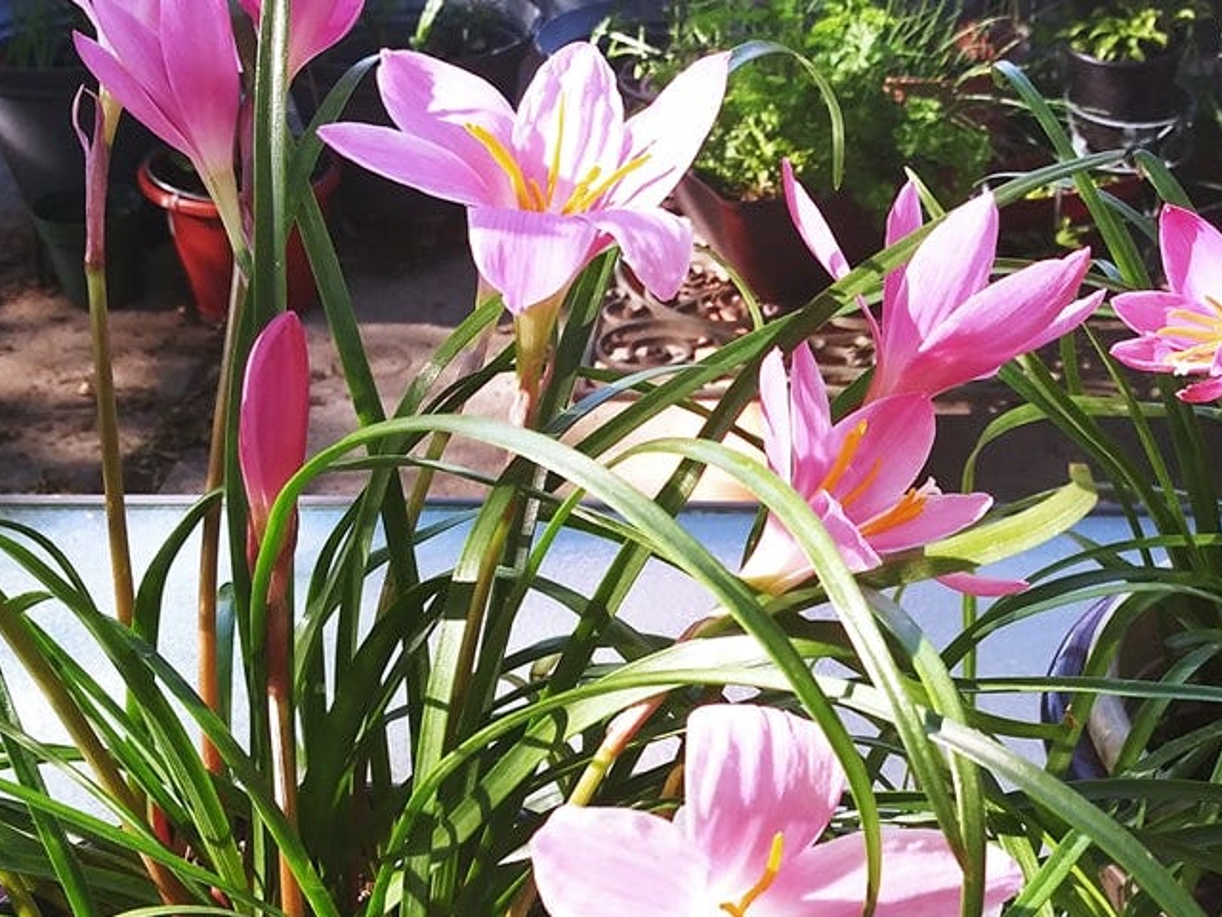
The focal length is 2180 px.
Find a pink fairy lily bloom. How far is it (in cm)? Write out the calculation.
Position in the image: (547, 165)
Endpoints: (321, 130), (673, 190)
Size in the image = √((673 − 321)² + (190 − 130)²) = 357 px
Real size ≈ 8.3 cm
Depth = focal length × real size / size in the image = 2180 × 8.3 / 357 = 50.7 cm
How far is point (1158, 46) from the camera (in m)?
1.54
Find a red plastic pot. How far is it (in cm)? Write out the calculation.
Position in the image: (214, 235)
Endpoints: (144, 190), (319, 295)
Size in the image = √((319 − 144)² + (295 − 190)²) = 204 px
Real size ≈ 13.8 cm
Depth = focal length × real size / size in the image = 2180 × 13.8 / 204 = 147.5 cm
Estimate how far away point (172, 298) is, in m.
1.53
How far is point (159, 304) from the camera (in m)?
1.53
